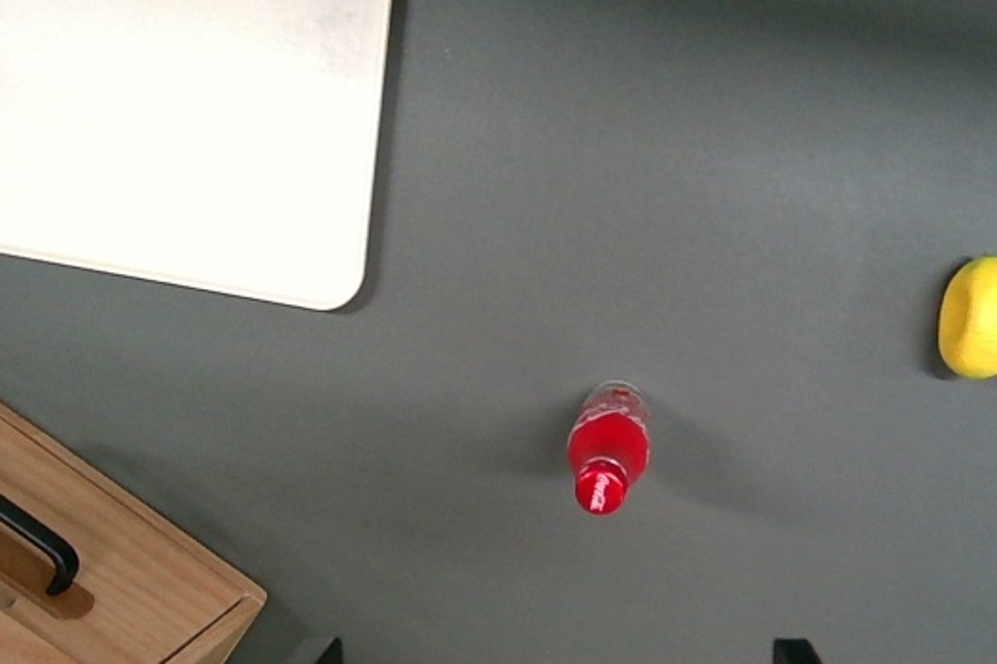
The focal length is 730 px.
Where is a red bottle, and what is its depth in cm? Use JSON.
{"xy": [610, 436], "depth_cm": 44.1}
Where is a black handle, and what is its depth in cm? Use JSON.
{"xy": [8, 511], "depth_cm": 48.6}
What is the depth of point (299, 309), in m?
0.579
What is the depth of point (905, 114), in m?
0.517
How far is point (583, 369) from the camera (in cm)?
57.2
